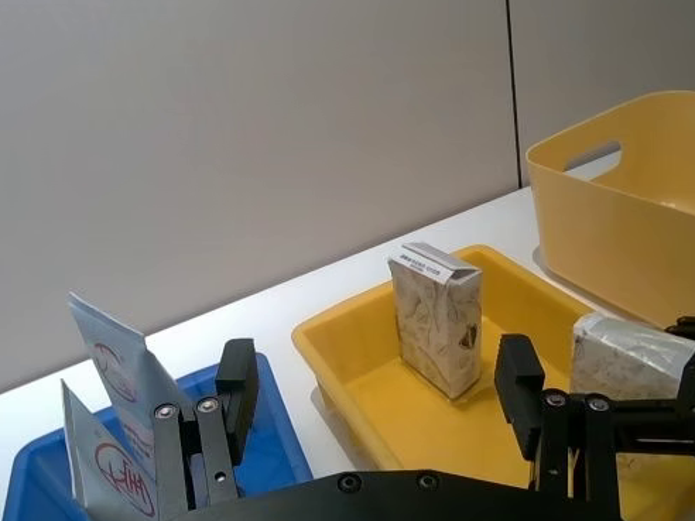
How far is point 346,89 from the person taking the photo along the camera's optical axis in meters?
0.579

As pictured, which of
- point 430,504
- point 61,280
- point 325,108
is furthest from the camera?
point 325,108

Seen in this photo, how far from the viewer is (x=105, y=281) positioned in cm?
53.7

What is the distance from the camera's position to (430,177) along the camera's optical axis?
0.669 metres

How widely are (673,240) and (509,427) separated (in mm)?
175

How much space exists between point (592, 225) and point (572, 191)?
32 millimetres

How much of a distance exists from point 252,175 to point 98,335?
0.296 metres

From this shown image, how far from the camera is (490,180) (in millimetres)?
714

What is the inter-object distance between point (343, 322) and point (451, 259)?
10.3cm

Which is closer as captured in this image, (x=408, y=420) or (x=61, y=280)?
(x=408, y=420)

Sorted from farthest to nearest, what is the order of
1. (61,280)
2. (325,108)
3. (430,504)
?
(325,108), (61,280), (430,504)

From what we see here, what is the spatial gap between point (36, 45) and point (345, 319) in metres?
0.323

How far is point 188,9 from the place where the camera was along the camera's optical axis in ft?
1.587

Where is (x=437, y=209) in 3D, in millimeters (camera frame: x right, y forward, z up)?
(111, 692, 62)

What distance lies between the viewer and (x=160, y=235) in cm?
54.6

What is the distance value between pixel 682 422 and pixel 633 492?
76mm

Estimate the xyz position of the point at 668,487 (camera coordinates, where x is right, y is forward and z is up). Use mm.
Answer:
(161, 267, -113)

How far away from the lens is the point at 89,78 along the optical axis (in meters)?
0.469

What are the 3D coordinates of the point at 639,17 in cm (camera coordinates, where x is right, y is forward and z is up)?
(36.1, 69.2, 30.0)

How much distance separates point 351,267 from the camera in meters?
0.643

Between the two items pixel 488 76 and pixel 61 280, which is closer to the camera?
pixel 61 280

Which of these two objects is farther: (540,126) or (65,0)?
(540,126)

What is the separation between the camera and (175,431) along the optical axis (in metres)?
0.148
